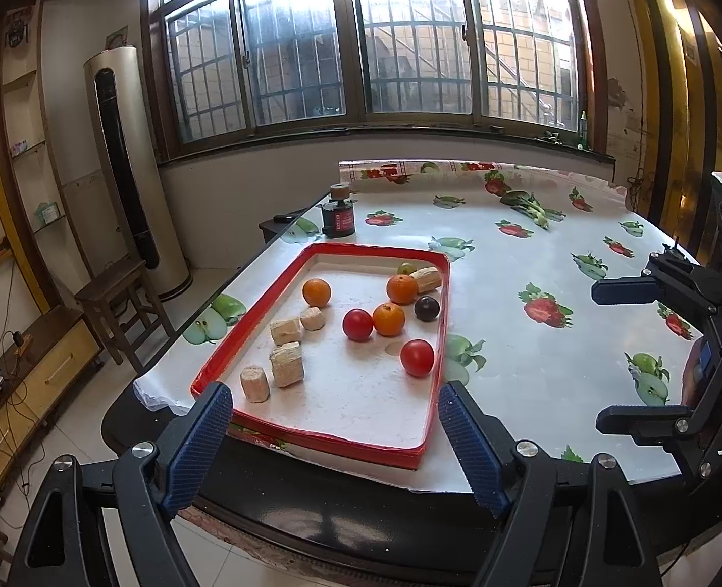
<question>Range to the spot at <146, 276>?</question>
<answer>around 4.4 feet</answer>
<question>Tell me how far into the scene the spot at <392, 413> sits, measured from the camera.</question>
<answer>around 0.8 feet</answer>
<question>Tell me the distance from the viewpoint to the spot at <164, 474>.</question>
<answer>around 0.2 feet</answer>
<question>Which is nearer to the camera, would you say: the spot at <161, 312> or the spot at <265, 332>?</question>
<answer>the spot at <265, 332></answer>
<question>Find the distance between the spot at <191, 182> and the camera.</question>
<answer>around 5.7 feet</answer>
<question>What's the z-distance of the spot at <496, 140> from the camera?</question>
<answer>around 4.2 feet</answer>
